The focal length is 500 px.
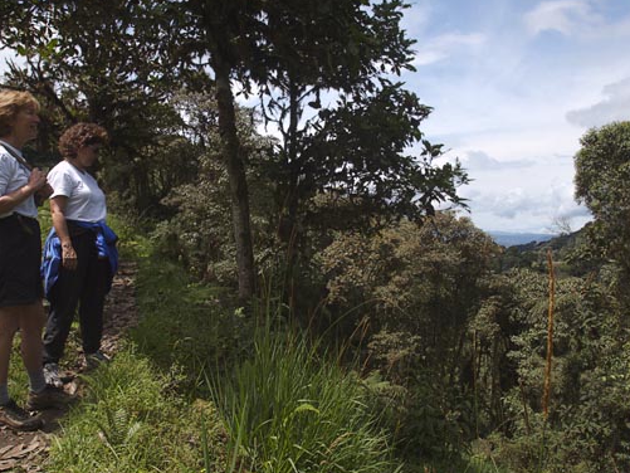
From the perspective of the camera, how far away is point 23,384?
3671mm

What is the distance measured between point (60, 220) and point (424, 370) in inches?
184

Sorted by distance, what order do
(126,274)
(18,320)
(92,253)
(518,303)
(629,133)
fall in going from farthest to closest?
(518,303), (629,133), (126,274), (92,253), (18,320)

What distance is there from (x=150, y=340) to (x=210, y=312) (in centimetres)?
77

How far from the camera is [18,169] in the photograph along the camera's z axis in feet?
9.85

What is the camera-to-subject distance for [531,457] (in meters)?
2.15

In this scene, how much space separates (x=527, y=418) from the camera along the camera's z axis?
1522mm

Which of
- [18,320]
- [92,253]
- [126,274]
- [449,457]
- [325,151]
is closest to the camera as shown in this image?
[18,320]

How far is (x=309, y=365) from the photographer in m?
2.72

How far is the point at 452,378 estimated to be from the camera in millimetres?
15488

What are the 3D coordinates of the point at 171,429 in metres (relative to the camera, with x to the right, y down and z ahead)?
(-0.86, 1.15, 2.97)

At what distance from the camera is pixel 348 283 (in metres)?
14.0

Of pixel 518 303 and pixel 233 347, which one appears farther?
pixel 518 303

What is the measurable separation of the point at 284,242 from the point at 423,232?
13058mm

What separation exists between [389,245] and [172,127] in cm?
881

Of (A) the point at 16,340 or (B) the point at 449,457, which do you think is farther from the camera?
(B) the point at 449,457

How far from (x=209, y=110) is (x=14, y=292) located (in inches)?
531

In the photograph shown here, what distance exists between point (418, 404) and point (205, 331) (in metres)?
2.57

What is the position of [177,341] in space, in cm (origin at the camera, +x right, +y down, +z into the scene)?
(-111, 85, 403)

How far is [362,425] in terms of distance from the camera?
2748 mm

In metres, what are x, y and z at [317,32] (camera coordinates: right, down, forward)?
(0.03, -2.40, 5.84)

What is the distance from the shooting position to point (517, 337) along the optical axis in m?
17.9

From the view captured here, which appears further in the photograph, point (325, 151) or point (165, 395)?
point (325, 151)
